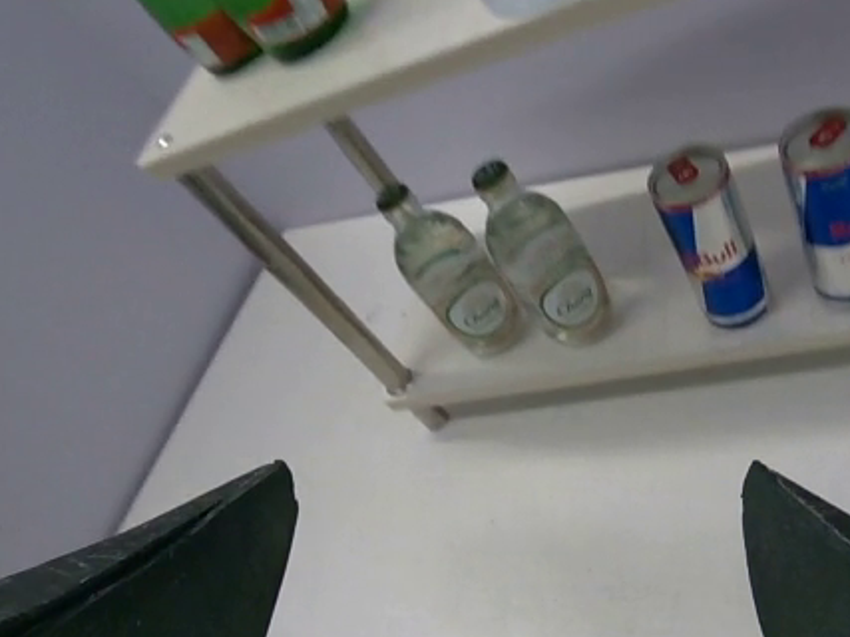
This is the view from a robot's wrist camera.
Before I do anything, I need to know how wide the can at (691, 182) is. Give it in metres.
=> To grasp the can at (691, 182), the gripper must open about 0.050m.
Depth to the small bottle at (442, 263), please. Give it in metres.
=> The small bottle at (442, 263) sits 0.597m from the camera.
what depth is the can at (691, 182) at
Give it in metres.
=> The distance from the camera to the can at (691, 182) is 0.491m.
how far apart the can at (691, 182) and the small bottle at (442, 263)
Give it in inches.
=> The direct distance between the can at (691, 182) and the small bottle at (442, 263) works out to 8.0in.
